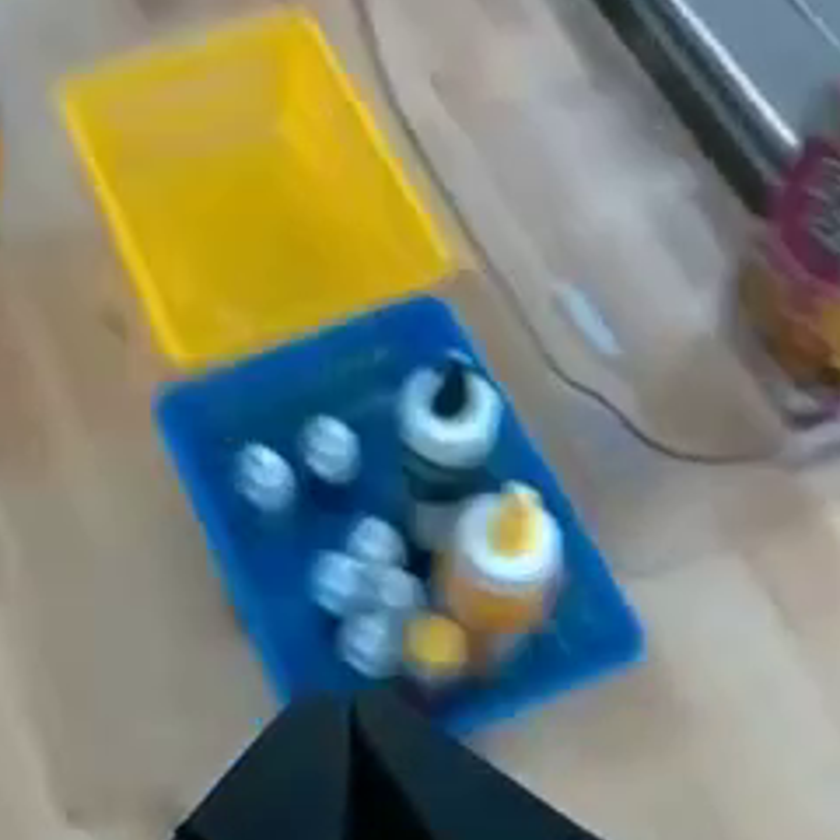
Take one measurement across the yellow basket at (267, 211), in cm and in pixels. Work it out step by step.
Physical size ≈ 12.1 cm
Edges: (117, 236), (375, 128)
Apparent size = √((375 − 117)² + (236 − 128)²) = 280 px
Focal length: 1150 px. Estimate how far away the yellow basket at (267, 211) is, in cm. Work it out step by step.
Distance = focal length × physical size ÷ apparent size = 1150 × 12.1 ÷ 280 = 49.7 cm
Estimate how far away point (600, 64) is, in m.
0.538
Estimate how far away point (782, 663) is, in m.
0.415
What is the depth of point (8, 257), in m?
0.504
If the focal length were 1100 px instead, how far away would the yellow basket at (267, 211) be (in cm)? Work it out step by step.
Distance = focal length × physical size ÷ apparent size = 1100 × 12.1 ÷ 280 = 47.5 cm
